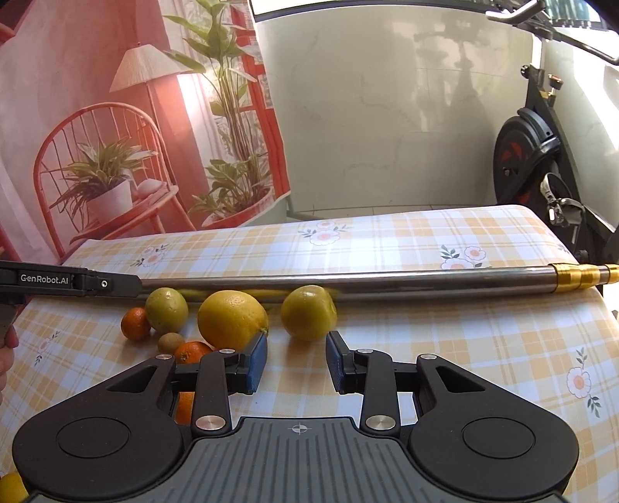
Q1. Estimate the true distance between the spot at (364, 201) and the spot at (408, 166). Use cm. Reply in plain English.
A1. The segment joining the spot at (364, 201) and the spot at (408, 166) has a length of 28.3 centimeters.

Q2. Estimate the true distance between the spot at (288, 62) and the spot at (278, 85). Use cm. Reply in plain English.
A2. The segment joining the spot at (288, 62) and the spot at (278, 85) has a length of 11.9 centimeters.

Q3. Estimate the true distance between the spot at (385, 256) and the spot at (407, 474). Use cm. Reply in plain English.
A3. The segment joining the spot at (385, 256) and the spot at (407, 474) has a length of 28.9 centimeters.

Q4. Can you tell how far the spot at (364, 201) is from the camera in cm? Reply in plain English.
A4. From where the picture was taken, the spot at (364, 201) is about 136.3 centimeters away.

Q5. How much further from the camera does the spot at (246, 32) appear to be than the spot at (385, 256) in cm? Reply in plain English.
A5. The range offset of the spot at (246, 32) beyond the spot at (385, 256) is 46.5 centimeters.

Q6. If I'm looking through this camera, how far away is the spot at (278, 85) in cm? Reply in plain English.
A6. The depth at the spot at (278, 85) is 106.6 centimeters.

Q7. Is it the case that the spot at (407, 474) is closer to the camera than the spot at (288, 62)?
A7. Yep.

